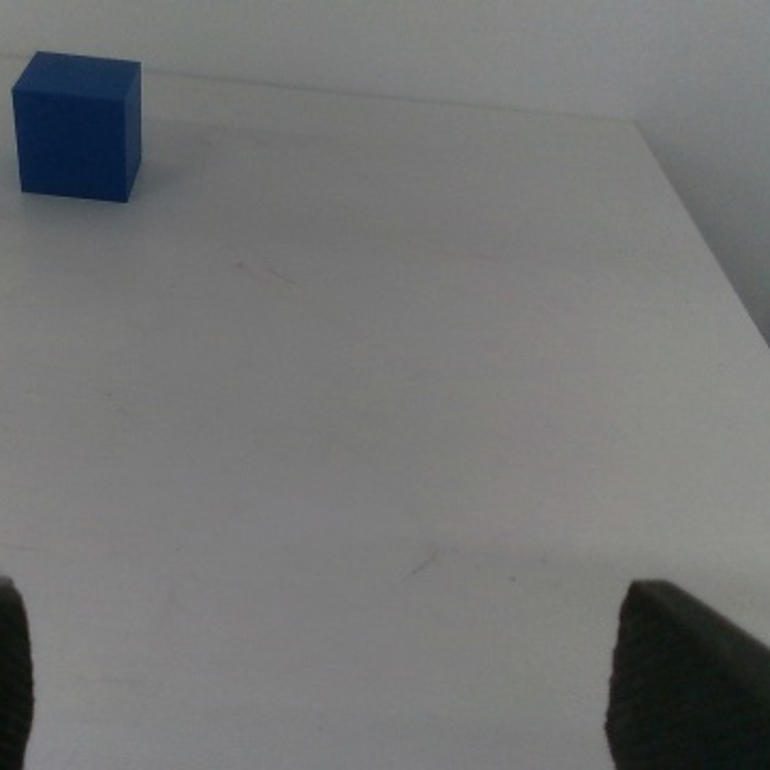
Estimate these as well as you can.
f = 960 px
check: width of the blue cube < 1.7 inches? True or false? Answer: false
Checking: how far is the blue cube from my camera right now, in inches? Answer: approx. 17.7 inches
